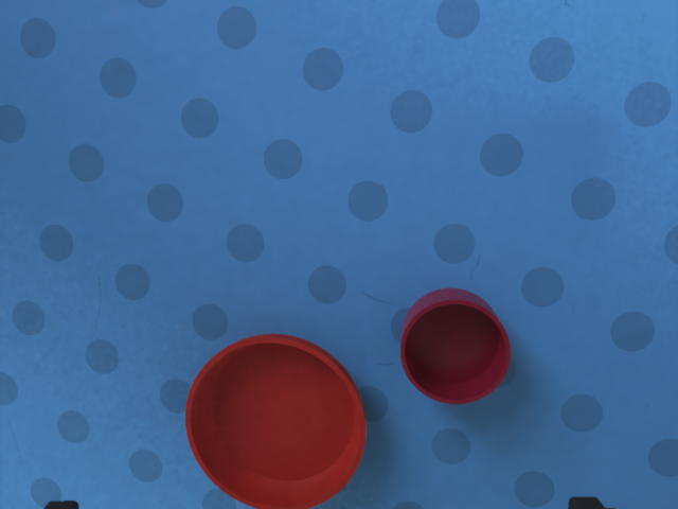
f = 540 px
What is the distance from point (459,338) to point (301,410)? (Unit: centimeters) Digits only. 5.8
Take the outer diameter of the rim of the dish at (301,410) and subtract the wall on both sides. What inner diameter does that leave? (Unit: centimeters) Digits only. 5.6
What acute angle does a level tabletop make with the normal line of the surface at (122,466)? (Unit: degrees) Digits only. 90
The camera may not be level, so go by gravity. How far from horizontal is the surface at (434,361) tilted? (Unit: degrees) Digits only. 0
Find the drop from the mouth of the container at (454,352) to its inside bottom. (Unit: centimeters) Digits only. 1.3
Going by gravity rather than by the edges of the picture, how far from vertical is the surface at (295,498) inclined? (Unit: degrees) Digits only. 8
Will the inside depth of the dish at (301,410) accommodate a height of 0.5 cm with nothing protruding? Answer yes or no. Yes
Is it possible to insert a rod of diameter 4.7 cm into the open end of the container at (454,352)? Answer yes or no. No
